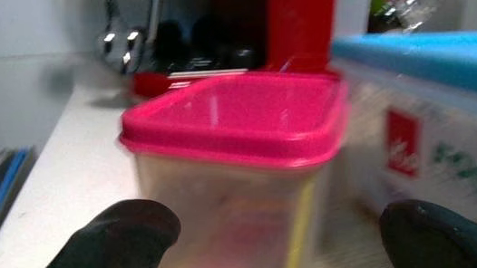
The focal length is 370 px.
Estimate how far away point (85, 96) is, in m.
0.445
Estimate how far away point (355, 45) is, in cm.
15.4
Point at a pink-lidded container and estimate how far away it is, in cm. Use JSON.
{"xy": [232, 149], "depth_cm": 10.3}
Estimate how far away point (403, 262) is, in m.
0.092
